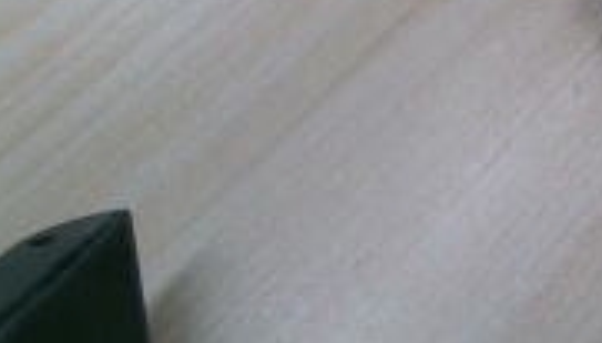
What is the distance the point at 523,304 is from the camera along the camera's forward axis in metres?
0.099

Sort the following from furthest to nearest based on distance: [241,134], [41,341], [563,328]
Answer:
1. [241,134]
2. [563,328]
3. [41,341]

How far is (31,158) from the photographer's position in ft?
0.399

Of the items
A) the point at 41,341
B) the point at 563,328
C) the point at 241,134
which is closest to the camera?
the point at 41,341

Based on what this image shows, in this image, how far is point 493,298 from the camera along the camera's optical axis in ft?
0.327

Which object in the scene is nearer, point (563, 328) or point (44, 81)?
point (563, 328)

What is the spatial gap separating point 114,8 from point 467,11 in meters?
0.062

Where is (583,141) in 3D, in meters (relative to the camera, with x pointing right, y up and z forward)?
(0.045, 0.005, 0.109)

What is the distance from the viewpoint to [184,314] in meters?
0.106

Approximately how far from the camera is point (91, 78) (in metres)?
0.128

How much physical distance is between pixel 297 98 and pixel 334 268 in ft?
0.099

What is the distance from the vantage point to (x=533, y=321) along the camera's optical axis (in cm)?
9.7

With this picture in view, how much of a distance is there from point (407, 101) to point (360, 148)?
0.037 ft

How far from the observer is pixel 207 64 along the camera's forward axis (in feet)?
0.413

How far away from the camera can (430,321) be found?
0.327ft

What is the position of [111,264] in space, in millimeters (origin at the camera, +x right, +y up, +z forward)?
(-20, -10, 83)

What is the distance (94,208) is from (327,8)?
5.1 cm

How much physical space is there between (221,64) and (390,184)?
3.6cm

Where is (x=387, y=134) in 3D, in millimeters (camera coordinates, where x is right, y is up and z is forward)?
(14, 6, 115)

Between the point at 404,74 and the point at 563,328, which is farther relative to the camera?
the point at 404,74

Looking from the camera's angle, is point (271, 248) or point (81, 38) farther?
point (81, 38)

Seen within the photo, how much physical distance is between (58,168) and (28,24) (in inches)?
1.19

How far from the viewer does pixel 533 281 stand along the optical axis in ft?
0.328
